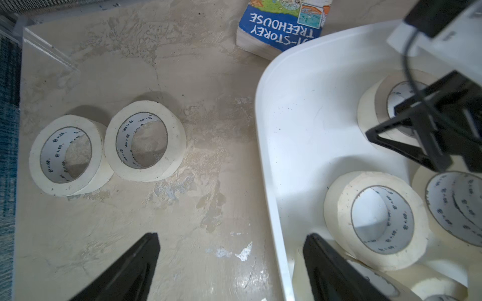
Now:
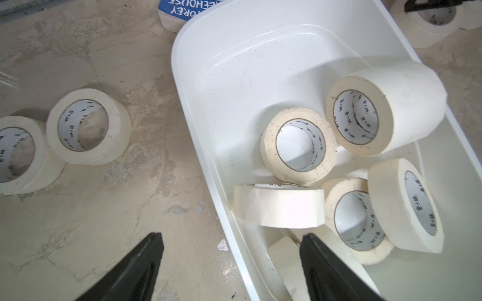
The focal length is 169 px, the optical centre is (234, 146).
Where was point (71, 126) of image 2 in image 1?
[127, 135]
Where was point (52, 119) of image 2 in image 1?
[113, 127]
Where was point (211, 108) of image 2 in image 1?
[275, 146]
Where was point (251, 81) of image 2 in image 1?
[325, 123]
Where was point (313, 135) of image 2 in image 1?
[393, 206]
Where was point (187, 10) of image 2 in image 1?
[268, 32]
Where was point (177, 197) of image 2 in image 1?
[221, 237]
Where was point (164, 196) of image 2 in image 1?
[208, 231]
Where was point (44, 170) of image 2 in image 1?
[95, 178]
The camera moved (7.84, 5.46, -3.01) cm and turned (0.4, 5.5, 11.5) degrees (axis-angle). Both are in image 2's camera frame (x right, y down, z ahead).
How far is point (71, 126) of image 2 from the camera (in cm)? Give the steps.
In image 1: (127, 135)
Lens distortion: small
Corrected for the turn = (127, 135) rotated by (-0.4, -5.5, -11.5) degrees = (103, 160)
Parallax in y = 160 - 126 = 34 px
Pixels from centre = 160 - 146 = 14 px
Depth = (focal length · move down - pixels from centre · move ahead) / parallax = (169 · 5.46 - 14 · (-3.01)) / 34 = (922.74 - (-42.14)) / 34 = 964.88 / 34 = 28.4 cm
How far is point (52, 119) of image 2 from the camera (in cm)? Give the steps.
In image 1: (113, 127)
Lens distortion: small
Corrected for the turn = (113, 127) rotated by (-0.4, -5.5, -11.5) degrees = (85, 155)
Parallax in y = 155 - 119 = 36 px
Pixels from centre = 155 - 146 = 9 px
Depth = (focal length · move down - pixels from centre · move ahead) / parallax = (169 · 5.46 - 9 · (-3.01)) / 36 = (922.74 - (-27.09)) / 36 = 949.83 / 36 = 26.4 cm
